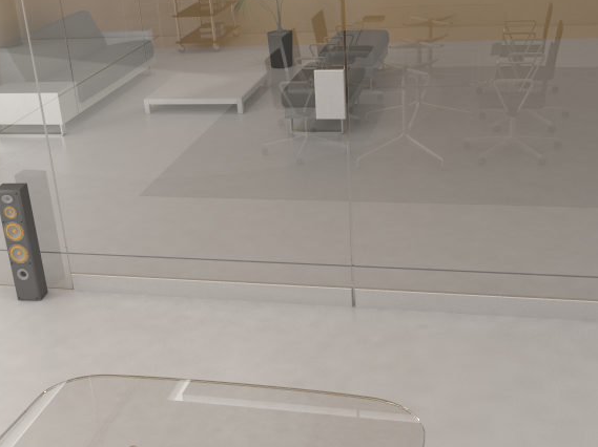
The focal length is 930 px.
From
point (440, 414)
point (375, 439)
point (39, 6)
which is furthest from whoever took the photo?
point (39, 6)

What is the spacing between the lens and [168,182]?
512 centimetres

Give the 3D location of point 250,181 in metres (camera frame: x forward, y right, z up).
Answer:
(5.01, -0.26, 0.23)

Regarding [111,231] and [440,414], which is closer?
[440,414]

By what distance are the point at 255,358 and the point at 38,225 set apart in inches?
65.4

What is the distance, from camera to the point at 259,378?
14.9 ft

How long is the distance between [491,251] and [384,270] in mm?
570

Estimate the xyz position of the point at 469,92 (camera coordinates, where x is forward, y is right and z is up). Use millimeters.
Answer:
(4570, 813, 625)

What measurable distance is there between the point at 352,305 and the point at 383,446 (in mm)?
2390

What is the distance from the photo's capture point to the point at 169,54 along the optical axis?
15.9 feet

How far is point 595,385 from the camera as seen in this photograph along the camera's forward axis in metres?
4.33

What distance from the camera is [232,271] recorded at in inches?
207

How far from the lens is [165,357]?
476 cm

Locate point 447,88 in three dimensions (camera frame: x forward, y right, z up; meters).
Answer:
(4.59, 0.71, 0.65)

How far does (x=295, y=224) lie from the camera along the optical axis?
5.05 meters

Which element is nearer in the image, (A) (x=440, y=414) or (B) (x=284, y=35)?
(A) (x=440, y=414)

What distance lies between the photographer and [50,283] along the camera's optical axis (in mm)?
5593

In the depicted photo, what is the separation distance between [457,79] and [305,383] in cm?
163

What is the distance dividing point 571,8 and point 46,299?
3.27 m

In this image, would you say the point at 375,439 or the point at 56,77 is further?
the point at 56,77

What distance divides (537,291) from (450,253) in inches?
19.1

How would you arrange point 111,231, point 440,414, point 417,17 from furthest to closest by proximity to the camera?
1. point 111,231
2. point 417,17
3. point 440,414

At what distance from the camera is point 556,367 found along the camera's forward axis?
14.7 ft
